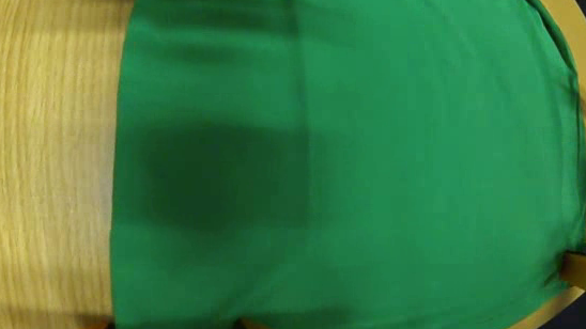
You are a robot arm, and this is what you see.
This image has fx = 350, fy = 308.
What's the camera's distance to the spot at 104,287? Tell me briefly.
I'd say 10.7 centimeters.
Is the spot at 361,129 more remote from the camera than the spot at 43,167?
yes
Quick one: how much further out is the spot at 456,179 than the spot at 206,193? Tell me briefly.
Looks like 4.4 centimeters.
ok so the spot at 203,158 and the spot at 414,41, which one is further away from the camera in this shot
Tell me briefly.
I think the spot at 414,41.
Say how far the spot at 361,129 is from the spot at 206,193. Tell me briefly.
About 7.3 centimeters apart.
